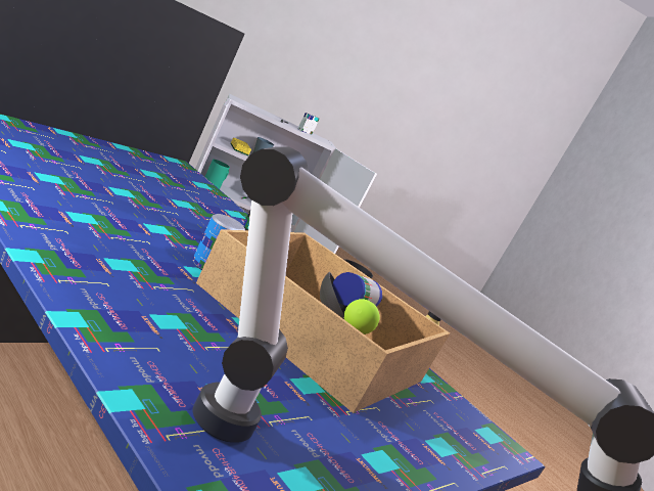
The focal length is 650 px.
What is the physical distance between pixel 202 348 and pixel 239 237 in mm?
298

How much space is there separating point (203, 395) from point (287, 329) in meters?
0.310

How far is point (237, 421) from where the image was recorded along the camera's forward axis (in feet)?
2.722

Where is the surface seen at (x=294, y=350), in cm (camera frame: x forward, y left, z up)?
(113.1, 5.7, -18.4)

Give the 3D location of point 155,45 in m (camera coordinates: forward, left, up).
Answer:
(1.797, 0.481, 0.561)

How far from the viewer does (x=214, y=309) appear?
3.865ft

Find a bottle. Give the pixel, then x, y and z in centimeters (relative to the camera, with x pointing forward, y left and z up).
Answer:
[356,288], at (119.6, -5.3, -8.0)

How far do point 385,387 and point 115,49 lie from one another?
1184 millimetres

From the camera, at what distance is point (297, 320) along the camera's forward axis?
1128 mm

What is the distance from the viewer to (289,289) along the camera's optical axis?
1137 mm

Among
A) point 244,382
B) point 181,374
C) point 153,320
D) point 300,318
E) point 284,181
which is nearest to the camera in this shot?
point 284,181

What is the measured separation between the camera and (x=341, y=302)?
3.947 feet

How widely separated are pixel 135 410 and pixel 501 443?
741 mm

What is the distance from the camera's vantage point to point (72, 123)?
1.752m

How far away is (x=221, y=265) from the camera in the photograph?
121.5 centimetres

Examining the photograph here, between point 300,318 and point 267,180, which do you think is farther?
point 300,318

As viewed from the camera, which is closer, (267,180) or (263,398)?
(267,180)

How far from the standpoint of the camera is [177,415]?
0.838m
